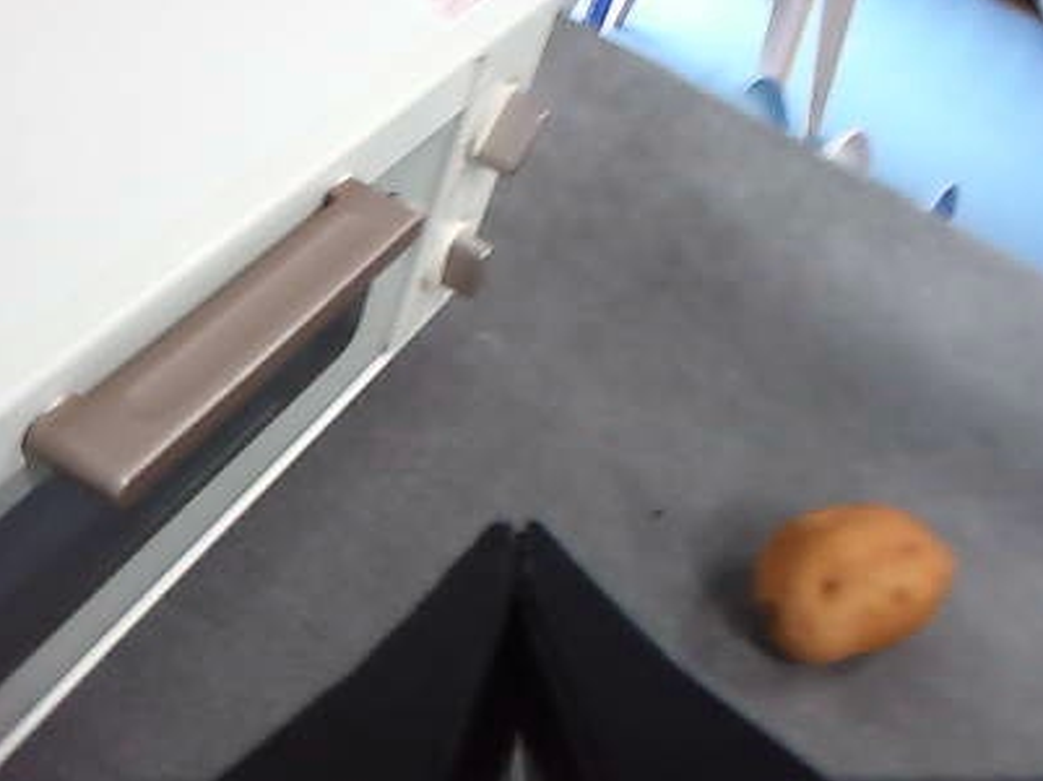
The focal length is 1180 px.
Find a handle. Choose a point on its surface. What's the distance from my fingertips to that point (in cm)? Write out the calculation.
Where the fingertips would meet: pixel (522, 608), depth ≈ 12.3 cm
Handle: pixel (230, 337), depth ≈ 30.3 cm
Forward = object depth − fingertip depth = 30.3 − 12.3 = 18.0 cm
Right of the fingertips ≈ -7.4 cm
Down from the fingertips ≈ -2.6 cm
Straight-line distance = √(forward² + right² + down²) = √(18.0² + (-7.4)² + (-2.6)²) = 19.6 cm
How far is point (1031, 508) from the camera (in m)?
0.635
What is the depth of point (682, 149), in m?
0.774
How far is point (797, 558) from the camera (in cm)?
50.2
